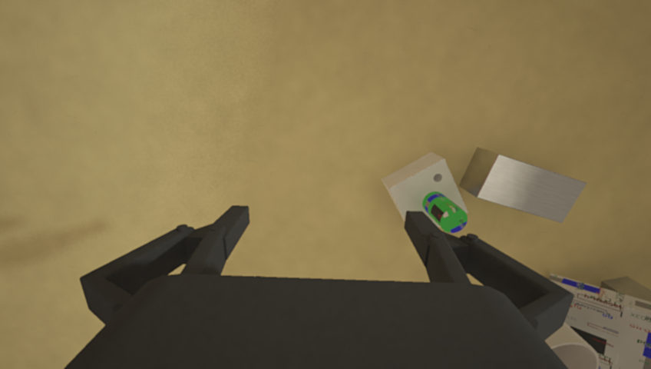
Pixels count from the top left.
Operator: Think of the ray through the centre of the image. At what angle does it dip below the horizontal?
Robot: 71 deg
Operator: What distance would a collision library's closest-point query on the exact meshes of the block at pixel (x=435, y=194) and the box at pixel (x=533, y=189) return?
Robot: 0.013 m
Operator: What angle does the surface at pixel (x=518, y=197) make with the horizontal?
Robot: 0 deg
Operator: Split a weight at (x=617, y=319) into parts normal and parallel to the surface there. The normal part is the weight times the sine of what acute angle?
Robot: 39 deg
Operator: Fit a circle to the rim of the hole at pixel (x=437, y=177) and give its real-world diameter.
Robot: 0.010 m
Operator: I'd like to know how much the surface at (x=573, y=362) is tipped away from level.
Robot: 90 deg
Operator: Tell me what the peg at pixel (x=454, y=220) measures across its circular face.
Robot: 0.028 m
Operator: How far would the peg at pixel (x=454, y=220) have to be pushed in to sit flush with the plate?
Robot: 0.049 m
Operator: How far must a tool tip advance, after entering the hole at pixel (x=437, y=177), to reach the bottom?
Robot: 0.008 m
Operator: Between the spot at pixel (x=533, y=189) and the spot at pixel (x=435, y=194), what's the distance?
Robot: 0.114 m
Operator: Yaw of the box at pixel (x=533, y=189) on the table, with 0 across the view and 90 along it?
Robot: 17 deg
